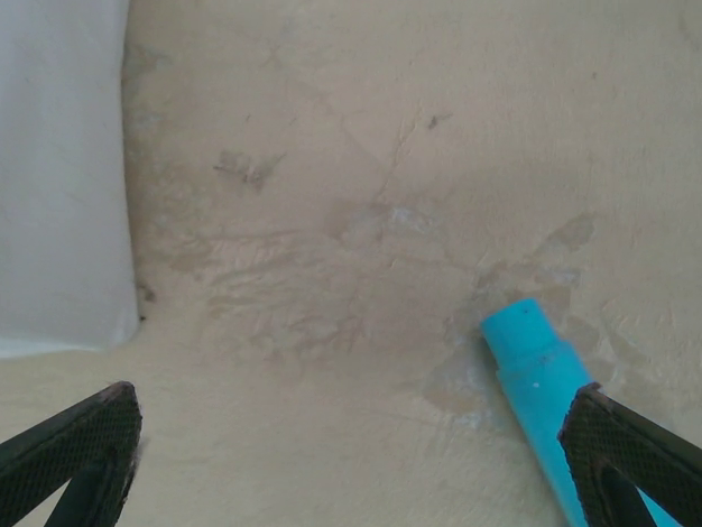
(1) Compared with point (639, 67), is point (682, 267) farther from the camera?
(A) Yes (B) No
Solution: B
(2) Say the depth of point (477, 11).
(A) 492 mm (B) 249 mm (C) 350 mm (D) 692 mm
Solution: B
(3) how much further back is point (626, 63) compared to point (255, 422)
(A) 32 mm (B) 88 mm (C) 53 mm (D) 145 mm
Solution: C
(4) What is the Euclidean distance between point (351, 255) and point (626, 63)?
(A) 260 mm (B) 185 mm (C) 132 mm (D) 365 mm
Solution: B
